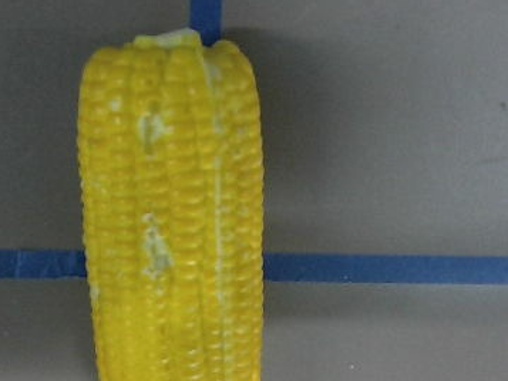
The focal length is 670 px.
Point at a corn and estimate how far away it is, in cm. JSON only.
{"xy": [170, 111], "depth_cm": 15.7}
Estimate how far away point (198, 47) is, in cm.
16.6
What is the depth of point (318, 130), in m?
0.211
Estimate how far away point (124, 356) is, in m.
0.173
